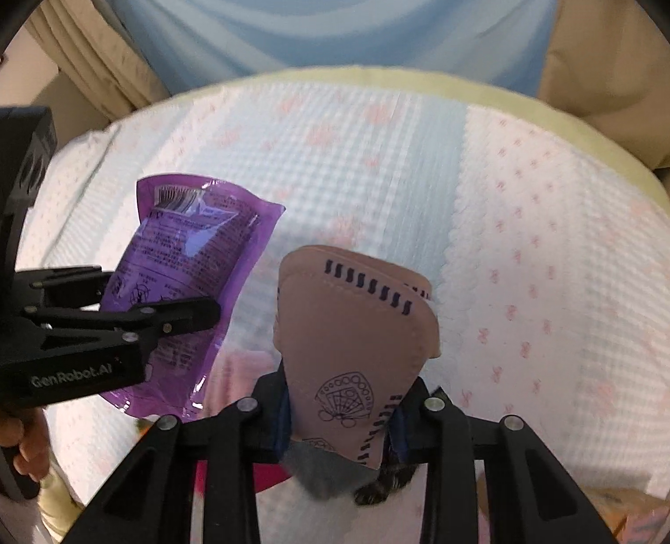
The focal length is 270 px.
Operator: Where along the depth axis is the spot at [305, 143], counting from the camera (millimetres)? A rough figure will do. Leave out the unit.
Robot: 322
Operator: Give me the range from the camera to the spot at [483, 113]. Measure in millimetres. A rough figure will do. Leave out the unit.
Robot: 289
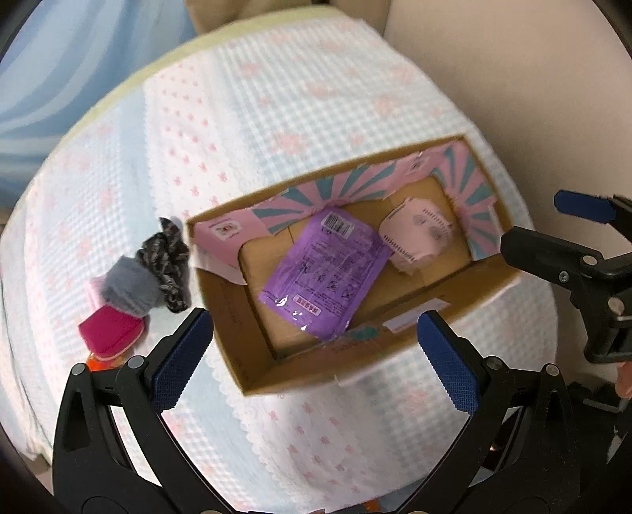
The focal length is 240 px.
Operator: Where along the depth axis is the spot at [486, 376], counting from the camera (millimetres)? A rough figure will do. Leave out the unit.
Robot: 55
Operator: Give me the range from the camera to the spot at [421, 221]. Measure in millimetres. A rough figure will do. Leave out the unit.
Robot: 217
